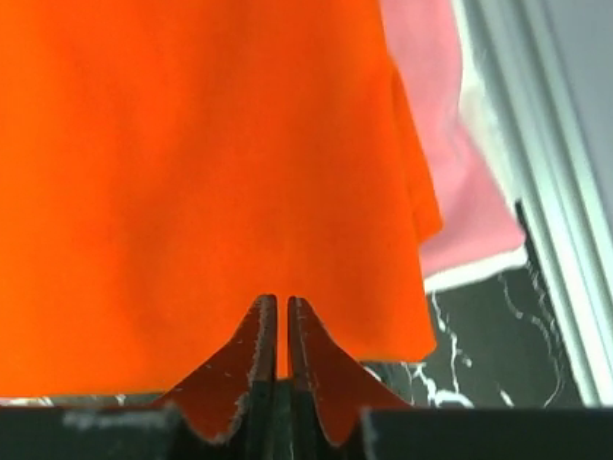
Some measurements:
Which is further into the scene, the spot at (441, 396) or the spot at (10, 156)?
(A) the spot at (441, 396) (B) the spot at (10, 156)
(A) the spot at (441, 396)
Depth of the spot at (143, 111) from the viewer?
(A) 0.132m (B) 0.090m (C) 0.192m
(C) 0.192m
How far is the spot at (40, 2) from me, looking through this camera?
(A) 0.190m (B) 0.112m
(A) 0.190m
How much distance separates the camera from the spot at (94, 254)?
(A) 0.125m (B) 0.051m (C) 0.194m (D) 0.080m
(C) 0.194m
